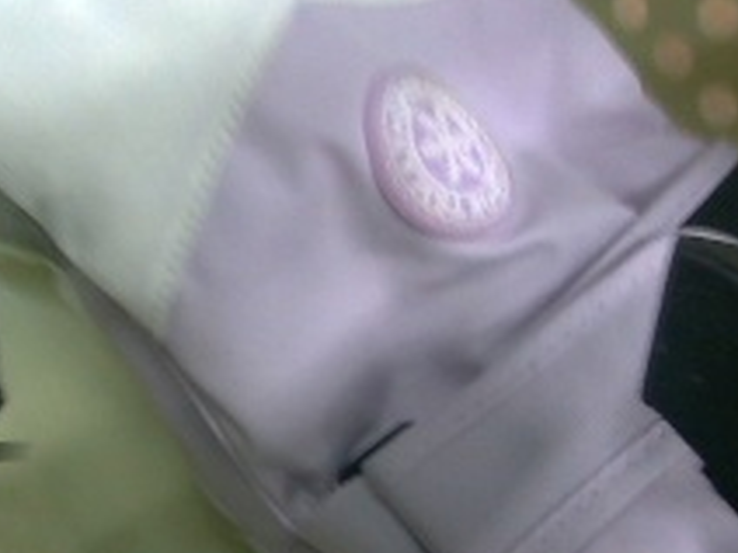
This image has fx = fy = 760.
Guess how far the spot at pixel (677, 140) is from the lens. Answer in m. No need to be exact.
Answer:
~0.15 m
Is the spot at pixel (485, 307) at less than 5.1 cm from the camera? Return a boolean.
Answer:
False
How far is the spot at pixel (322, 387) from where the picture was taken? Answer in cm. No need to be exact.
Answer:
~12 cm
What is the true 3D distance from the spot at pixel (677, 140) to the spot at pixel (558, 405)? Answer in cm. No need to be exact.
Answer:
~6 cm
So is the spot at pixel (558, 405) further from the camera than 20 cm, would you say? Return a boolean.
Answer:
False
